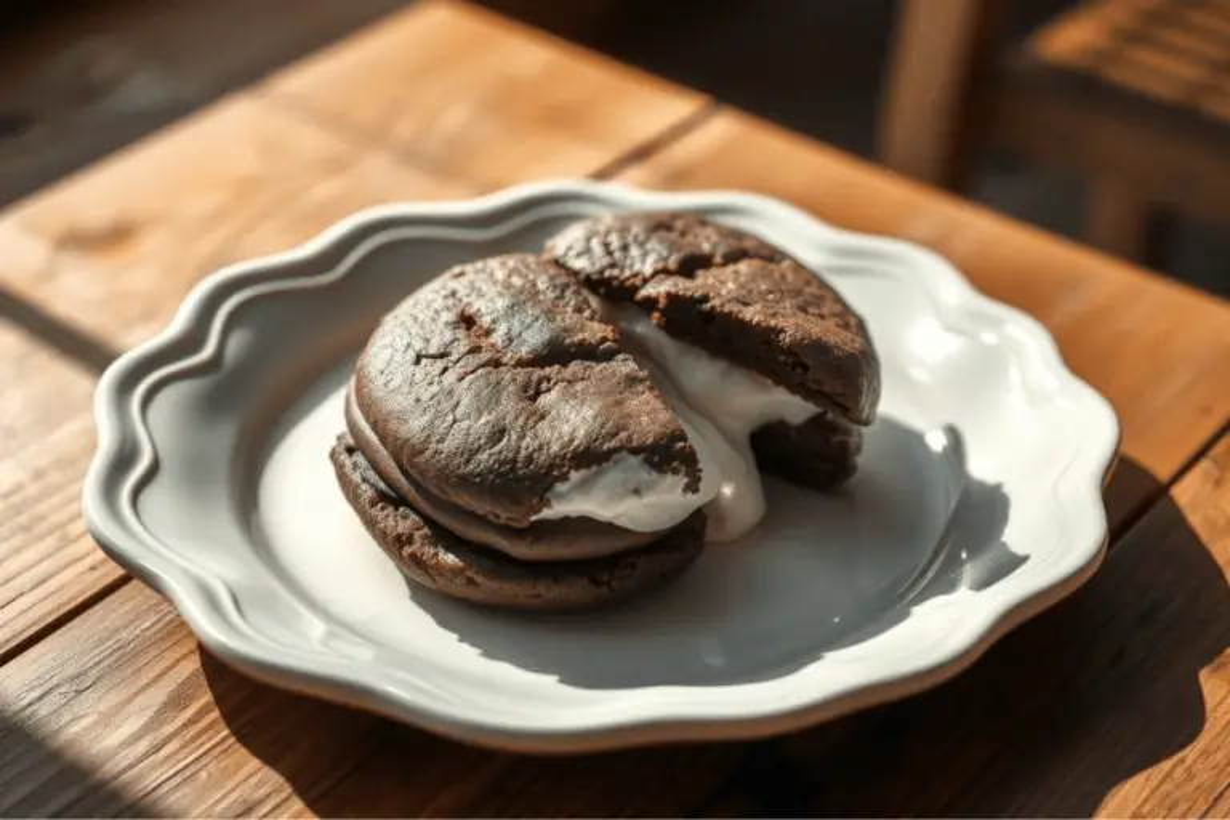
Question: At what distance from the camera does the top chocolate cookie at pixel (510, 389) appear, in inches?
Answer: 20.5

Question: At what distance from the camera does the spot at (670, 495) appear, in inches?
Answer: 20.2

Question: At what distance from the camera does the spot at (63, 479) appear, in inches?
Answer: 22.9

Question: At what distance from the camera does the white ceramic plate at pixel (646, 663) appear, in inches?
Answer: 20.5

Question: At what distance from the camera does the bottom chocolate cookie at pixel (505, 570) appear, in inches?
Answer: 20.3

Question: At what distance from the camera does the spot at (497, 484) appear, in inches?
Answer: 19.9

